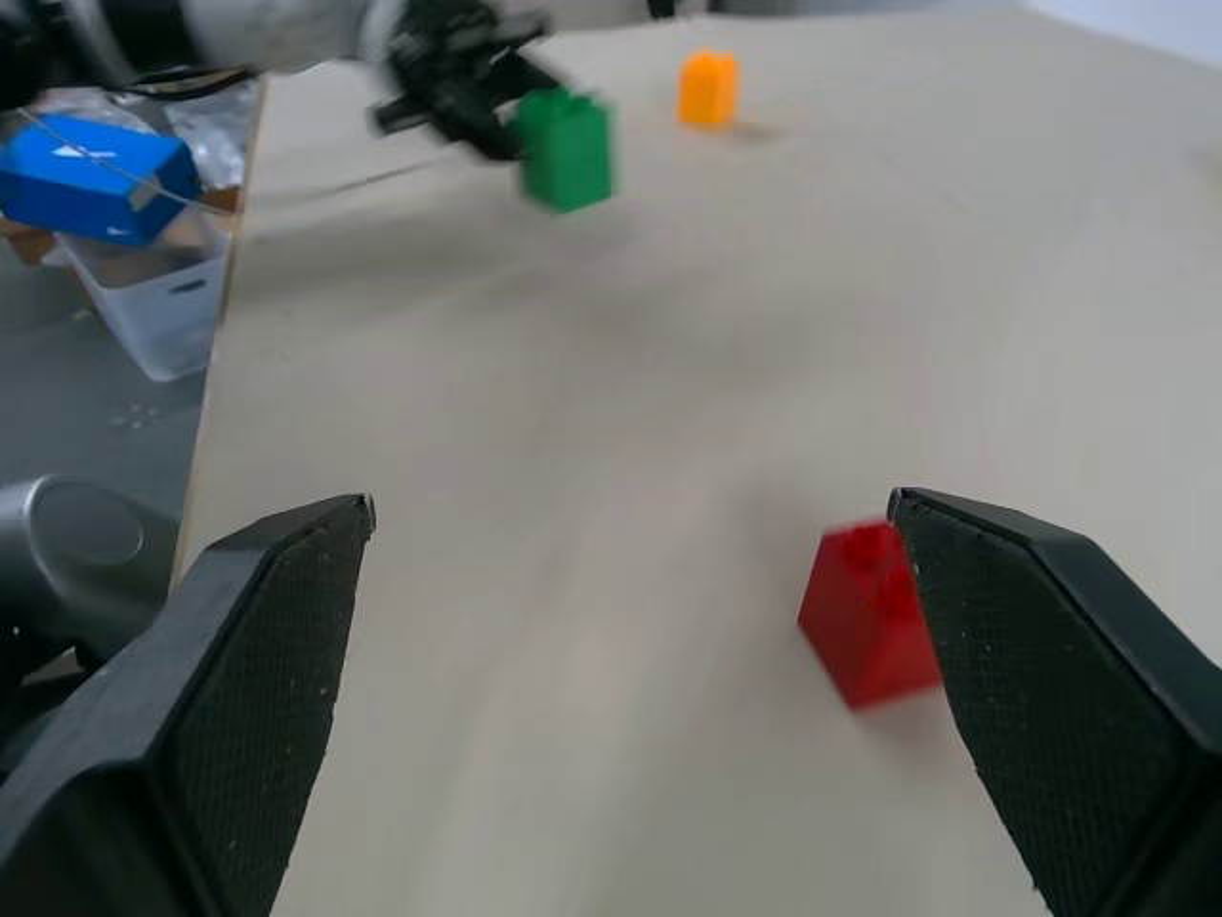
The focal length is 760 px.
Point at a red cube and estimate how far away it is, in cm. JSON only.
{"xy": [860, 619], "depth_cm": 17.6}
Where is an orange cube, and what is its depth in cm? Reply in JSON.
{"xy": [711, 75], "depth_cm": 50.0}
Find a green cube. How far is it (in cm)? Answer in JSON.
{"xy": [562, 128], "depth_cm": 33.1}
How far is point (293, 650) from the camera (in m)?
0.075
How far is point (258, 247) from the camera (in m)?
0.377
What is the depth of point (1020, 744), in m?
0.073
